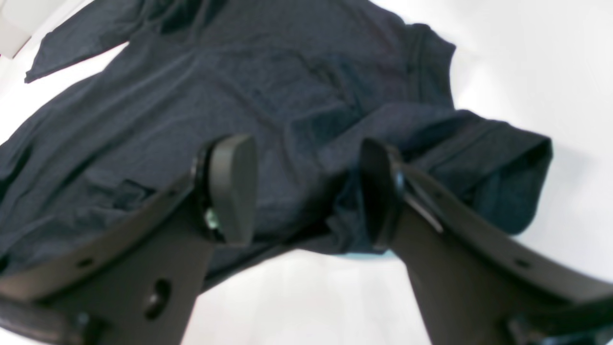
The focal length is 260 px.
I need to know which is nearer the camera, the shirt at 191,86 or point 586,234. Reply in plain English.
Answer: Of the shirt at 191,86 and point 586,234, the one in front from the camera's view is point 586,234.
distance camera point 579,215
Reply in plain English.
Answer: The range from the camera to point 579,215 is 0.13m.
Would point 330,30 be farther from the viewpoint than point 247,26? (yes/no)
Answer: No.
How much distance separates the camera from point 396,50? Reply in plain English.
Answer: As far as I can tell, point 396,50 is 0.18m from the camera.
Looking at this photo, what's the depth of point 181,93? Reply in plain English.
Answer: The depth at point 181,93 is 0.23m.
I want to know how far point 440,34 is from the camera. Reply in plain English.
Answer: Along the camera's viewing axis, point 440,34 is 0.18m out.
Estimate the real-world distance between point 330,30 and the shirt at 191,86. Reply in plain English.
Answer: From point 330,30 to the shirt at 191,86 it is 0.13m.
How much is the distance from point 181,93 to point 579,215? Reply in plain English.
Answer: Straight-line distance, point 181,93 to point 579,215: 0.28m.
